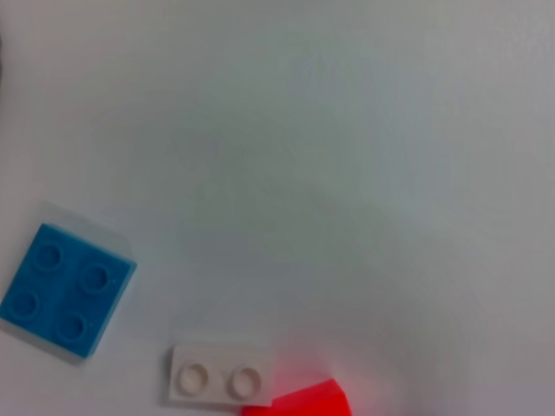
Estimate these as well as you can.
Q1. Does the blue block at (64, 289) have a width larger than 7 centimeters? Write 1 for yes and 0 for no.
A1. 0

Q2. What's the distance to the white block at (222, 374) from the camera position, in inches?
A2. around 7.1 inches

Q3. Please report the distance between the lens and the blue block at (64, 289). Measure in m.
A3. around 0.179 meters

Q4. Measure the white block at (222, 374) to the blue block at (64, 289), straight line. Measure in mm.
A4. around 55 millimeters

